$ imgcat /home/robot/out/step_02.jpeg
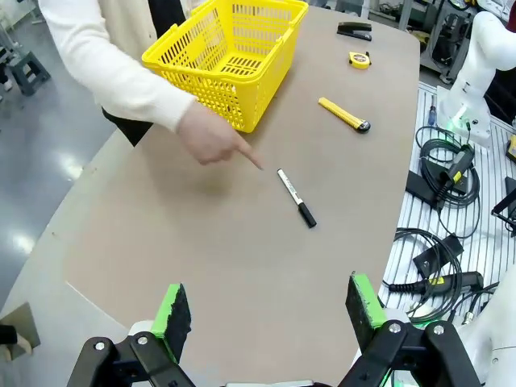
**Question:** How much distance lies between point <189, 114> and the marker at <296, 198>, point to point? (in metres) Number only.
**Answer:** 0.251

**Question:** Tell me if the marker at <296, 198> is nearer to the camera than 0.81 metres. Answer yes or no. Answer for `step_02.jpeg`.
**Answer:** yes

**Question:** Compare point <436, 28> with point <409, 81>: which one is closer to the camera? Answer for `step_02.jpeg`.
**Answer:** point <409, 81>

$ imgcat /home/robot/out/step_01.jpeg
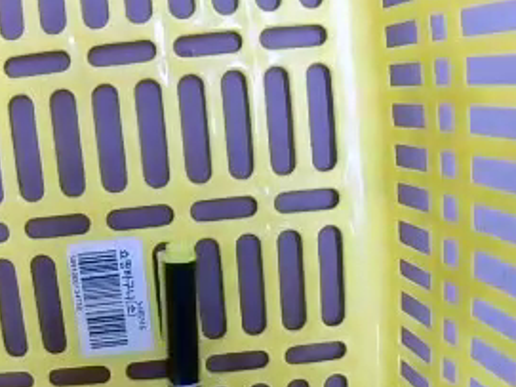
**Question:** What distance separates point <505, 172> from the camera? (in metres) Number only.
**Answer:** 0.156

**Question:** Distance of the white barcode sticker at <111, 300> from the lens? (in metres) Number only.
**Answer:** 0.222

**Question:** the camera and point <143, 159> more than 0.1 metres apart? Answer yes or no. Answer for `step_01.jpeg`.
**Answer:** yes

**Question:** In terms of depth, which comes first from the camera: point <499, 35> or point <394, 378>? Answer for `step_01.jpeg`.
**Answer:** point <499, 35>

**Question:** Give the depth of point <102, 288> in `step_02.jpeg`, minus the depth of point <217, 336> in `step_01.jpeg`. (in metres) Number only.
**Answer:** 0.256

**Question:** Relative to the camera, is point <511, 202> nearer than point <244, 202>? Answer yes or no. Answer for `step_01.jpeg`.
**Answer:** yes

